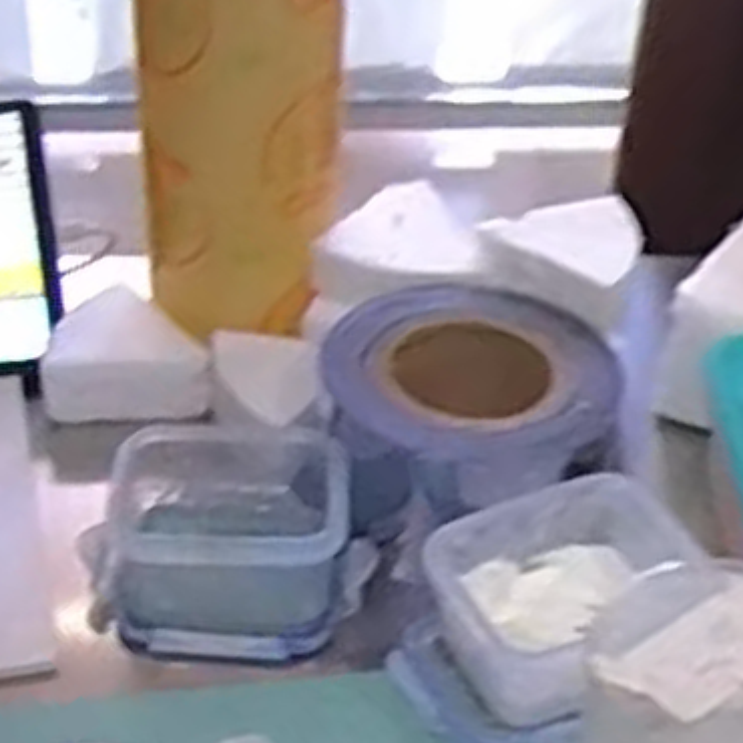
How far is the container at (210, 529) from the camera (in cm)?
61.9
